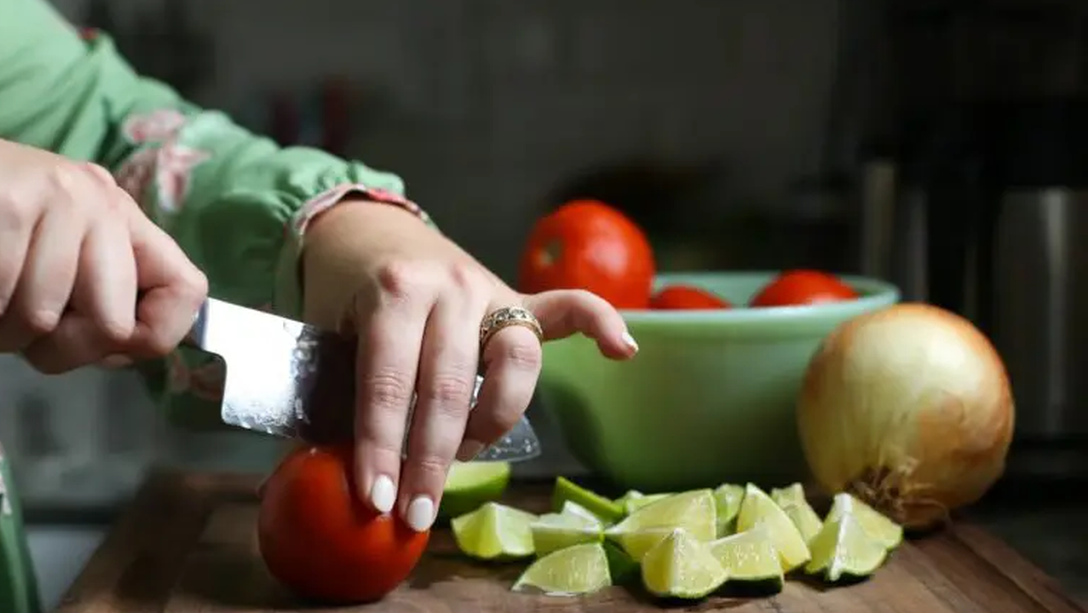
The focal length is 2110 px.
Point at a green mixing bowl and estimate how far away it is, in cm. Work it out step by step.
Position in the image: (699, 389)
Edge pixels: (562, 436), (896, 301)
Size in pixels = √((896 − 562)² + (436 − 301)²) = 360 px
True size ≈ 16.5 cm
Distance = focal length × true size ÷ size in pixels = 2110 × 16.5 ÷ 360 = 96.7 cm
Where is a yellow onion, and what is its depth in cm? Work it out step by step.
Position in the image: (906, 413)
Edge pixels: (827, 338), (988, 487)
Size in pixels = √((988 − 827)² + (487 − 338)²) = 219 px
True size ≈ 9.3 cm
Distance = focal length × true size ÷ size in pixels = 2110 × 9.3 ÷ 219 = 89.6 cm
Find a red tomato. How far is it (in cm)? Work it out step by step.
Position in the image: (331, 533)
Edge pixels: (270, 477), (394, 587)
Size in pixels = √((394 − 270)² + (587 − 477)²) = 166 px
True size ≈ 6.4 cm
Distance = focal length × true size ÷ size in pixels = 2110 × 6.4 ÷ 166 = 81.3 cm
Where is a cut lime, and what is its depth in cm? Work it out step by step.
Position in the image: (569, 571)
Edge pixels: (516, 580), (607, 564)
Size in pixels = √((607 − 516)² + (580 − 564)²) = 92 px
True size ≈ 3.7 cm
Distance = focal length × true size ÷ size in pixels = 2110 × 3.7 ÷ 92 = 84.9 cm
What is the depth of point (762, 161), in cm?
124.1
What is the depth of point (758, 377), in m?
0.96
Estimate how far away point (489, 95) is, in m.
1.25
